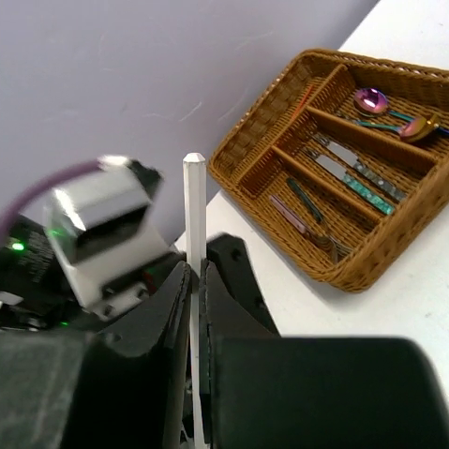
### narrower than 20 inches, the tray?
Yes

### Give the depth of the tray relative to the camera. Answer in inches.
15.1 inches

